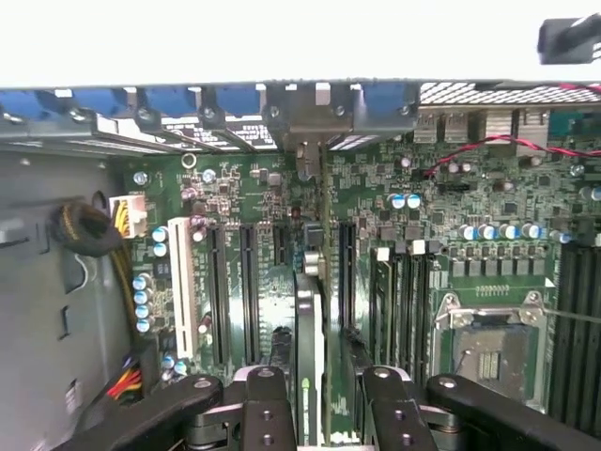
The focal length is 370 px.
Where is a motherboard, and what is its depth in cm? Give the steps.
Position in the image: (433, 258)
Edges: (137, 316), (561, 252)
Span in the image = √((561 - 137)² + (316 - 252)²) = 429 px
True span ≈ 27.2 cm
Depth = focal length · true span / span in the image = 370 · 27.2 / 429 = 23.5 cm
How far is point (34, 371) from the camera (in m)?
0.156
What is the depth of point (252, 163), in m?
0.225
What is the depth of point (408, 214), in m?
0.231
